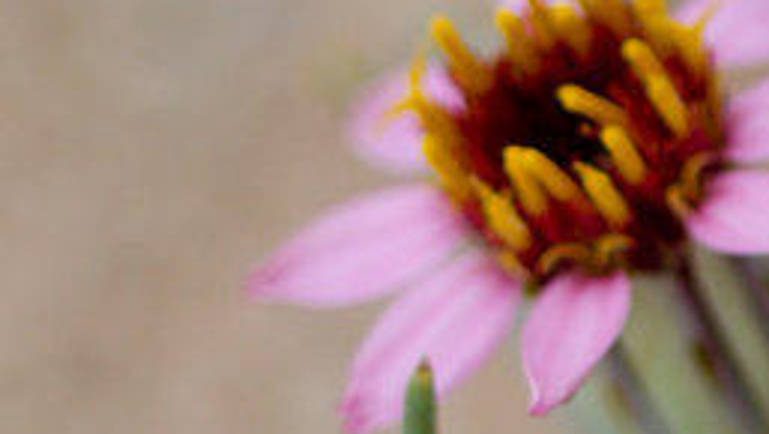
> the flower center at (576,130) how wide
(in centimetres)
Approx. 1.1cm.
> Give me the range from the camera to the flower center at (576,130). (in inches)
Approx. 6.2in.
